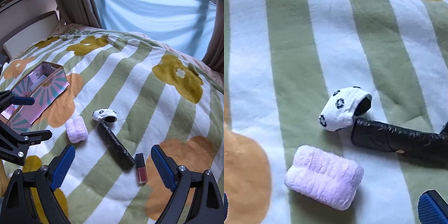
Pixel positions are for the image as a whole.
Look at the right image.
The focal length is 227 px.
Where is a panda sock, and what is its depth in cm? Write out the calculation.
Pixel: (345, 108)
Opposite edges: (323, 127), (363, 90)
Apparent size = sqrt((363 - 323)^2 + (127 - 90)^2) = 54 px
Physical size: about 5.8 cm
Distance = focal length * physical size / apparent size = 227 * 5.8 / 54 = 24.4 cm
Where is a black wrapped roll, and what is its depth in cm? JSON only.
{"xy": [405, 143], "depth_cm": 24.0}
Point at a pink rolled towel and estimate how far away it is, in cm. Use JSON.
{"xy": [324, 176], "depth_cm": 20.5}
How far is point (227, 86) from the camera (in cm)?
27.7
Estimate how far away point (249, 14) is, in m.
0.306
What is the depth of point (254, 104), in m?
0.265
